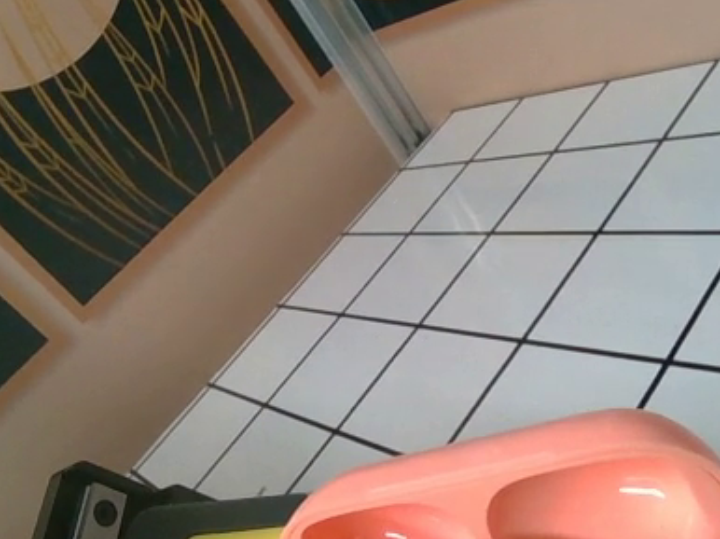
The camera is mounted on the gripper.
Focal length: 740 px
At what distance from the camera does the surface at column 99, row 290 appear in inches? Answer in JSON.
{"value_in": 27.0}
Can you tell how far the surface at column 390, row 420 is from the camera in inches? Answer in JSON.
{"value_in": 18.7}
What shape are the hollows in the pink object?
rounded
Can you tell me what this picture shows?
A glossy pink object with rounded hollows is seen close up in front of a white tiled surface, next to a peach-coloured wall with dark green panels decorated with gold lines.
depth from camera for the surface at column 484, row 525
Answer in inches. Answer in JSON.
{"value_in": 3.5}
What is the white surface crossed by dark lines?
a tiled surface
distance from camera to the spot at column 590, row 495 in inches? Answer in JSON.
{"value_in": 3.4}
